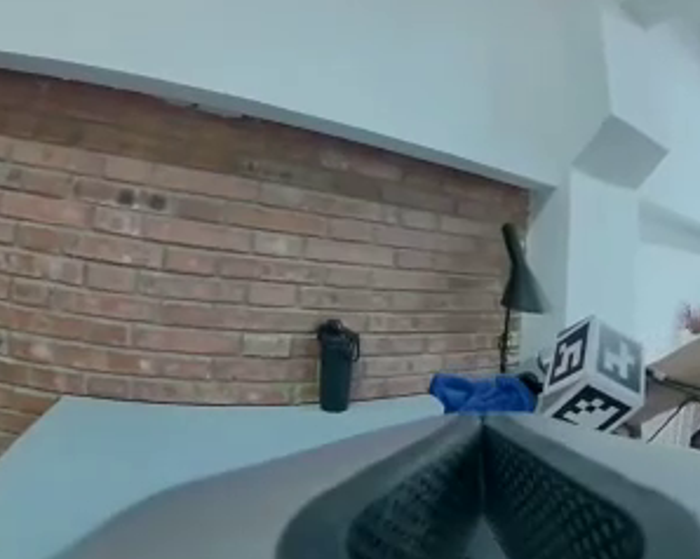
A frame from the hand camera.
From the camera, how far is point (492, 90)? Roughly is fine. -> 872 mm.
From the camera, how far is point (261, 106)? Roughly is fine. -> 745 mm.
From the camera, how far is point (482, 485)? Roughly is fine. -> 100 mm.
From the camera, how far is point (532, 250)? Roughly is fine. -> 1052 mm.
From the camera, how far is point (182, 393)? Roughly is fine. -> 835 mm.
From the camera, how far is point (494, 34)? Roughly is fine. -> 867 mm.
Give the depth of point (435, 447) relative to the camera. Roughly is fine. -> 90 mm.
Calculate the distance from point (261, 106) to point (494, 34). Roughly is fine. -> 727 mm
